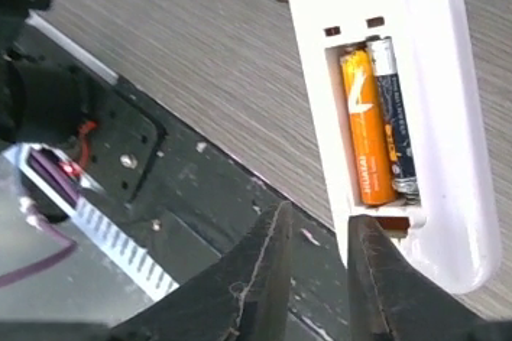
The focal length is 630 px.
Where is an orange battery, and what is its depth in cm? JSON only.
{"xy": [373, 171], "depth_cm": 16.9}
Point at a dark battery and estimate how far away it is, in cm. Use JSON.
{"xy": [378, 45], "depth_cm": 16.1}
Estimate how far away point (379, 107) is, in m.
0.168
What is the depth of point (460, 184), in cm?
16.0
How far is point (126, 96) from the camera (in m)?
0.486
